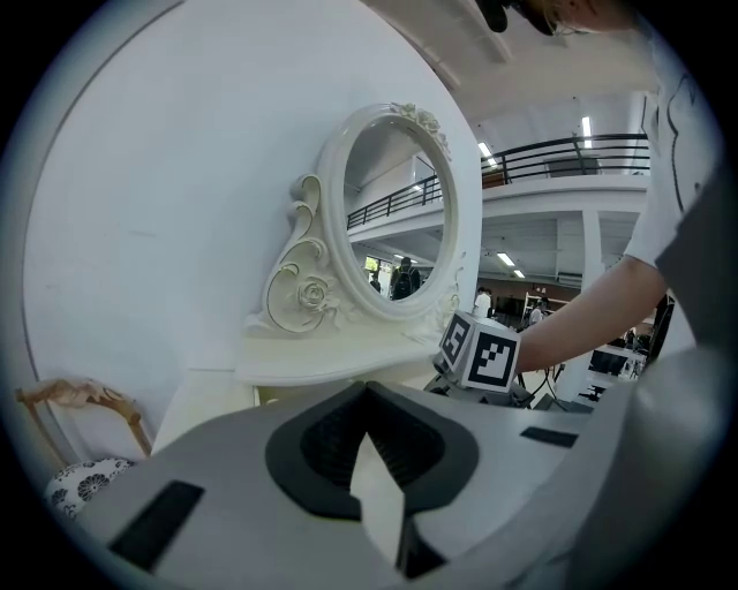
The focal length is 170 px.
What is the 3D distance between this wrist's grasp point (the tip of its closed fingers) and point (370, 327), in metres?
0.32

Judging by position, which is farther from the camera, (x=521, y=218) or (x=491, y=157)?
(x=491, y=157)

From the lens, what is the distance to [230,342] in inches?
11.21

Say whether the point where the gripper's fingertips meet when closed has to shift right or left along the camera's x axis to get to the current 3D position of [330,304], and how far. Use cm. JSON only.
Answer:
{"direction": "left", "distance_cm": 8.6}

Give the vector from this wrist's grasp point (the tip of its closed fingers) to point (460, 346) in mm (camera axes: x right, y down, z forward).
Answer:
(94, 6, 63)

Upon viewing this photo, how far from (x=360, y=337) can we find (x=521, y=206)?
120.24 inches

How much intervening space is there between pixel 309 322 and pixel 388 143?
53.9 centimetres

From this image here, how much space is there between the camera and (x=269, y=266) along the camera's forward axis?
317 mm

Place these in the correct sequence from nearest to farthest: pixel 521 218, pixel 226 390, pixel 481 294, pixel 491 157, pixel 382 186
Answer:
1. pixel 226 390
2. pixel 382 186
3. pixel 521 218
4. pixel 491 157
5. pixel 481 294

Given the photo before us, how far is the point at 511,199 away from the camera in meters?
2.03

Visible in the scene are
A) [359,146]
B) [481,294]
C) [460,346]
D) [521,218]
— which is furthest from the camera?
[481,294]

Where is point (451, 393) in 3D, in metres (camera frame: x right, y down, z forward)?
(0.105, 0.128, 0.188)

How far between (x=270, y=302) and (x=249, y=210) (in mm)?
186

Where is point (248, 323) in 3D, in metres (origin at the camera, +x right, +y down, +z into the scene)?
(-0.216, 0.057, 0.277)

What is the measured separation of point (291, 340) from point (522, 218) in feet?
11.03

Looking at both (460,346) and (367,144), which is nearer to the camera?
(460,346)

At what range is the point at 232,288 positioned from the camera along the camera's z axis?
283mm

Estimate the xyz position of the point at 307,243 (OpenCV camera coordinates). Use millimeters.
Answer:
(-113, -91, 309)

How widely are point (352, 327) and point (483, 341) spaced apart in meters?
0.29

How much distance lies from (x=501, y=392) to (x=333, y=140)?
51.9 centimetres

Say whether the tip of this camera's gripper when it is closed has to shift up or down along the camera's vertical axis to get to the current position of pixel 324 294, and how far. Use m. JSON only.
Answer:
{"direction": "up", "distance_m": 0.049}

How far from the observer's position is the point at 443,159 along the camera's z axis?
0.51 meters

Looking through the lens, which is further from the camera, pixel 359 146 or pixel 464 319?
pixel 359 146

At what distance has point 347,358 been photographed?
0.950 ft

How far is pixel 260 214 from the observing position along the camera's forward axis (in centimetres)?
29.3

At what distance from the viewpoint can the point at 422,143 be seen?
1.621ft

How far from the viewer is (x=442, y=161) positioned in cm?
52.3
